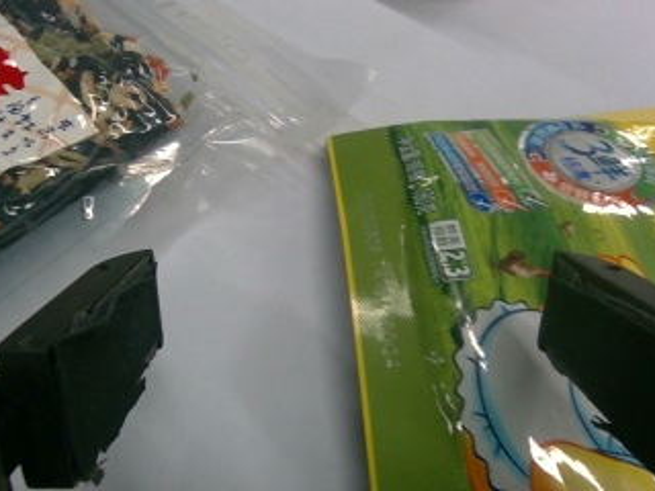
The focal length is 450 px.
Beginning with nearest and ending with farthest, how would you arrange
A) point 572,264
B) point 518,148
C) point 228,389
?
point 572,264
point 228,389
point 518,148

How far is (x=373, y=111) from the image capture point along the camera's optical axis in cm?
17.0

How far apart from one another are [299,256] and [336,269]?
0.48 inches

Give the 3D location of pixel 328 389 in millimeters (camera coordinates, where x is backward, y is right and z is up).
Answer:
(-120, 0, -39)

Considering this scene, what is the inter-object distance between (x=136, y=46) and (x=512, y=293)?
152 mm

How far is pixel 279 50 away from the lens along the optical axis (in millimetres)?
185

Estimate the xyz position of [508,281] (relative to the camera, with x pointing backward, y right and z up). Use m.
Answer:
(-0.114, 0.046, -0.009)

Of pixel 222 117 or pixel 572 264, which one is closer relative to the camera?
pixel 572 264

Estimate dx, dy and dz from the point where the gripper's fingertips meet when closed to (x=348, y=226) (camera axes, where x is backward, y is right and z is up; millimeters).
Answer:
(-15, 2, 12)

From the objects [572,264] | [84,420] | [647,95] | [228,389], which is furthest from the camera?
[647,95]

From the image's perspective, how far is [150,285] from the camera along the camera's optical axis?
8.5 centimetres

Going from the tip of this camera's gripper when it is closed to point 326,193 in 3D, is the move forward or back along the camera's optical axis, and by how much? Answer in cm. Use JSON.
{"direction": "forward", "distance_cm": 3.8}

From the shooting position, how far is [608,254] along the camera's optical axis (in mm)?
119

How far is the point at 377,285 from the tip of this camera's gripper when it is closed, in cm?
1.0

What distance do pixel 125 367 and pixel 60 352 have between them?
0.72 inches

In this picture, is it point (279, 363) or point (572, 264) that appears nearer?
point (572, 264)

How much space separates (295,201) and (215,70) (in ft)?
0.231

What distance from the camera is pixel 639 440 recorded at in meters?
0.070

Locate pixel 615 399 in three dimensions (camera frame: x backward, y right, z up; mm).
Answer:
(-74, 47, -25)

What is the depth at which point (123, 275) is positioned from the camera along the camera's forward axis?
7.9 cm

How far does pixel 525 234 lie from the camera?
121 millimetres

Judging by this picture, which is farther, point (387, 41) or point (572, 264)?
point (387, 41)

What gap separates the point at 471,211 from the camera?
12.5 centimetres

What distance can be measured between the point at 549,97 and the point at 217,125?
0.430ft

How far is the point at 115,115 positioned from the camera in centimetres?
14.3

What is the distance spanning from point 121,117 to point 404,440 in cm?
12.8

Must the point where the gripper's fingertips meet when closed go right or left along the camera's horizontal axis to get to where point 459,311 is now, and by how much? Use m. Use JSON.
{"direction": "right", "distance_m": 0.028}
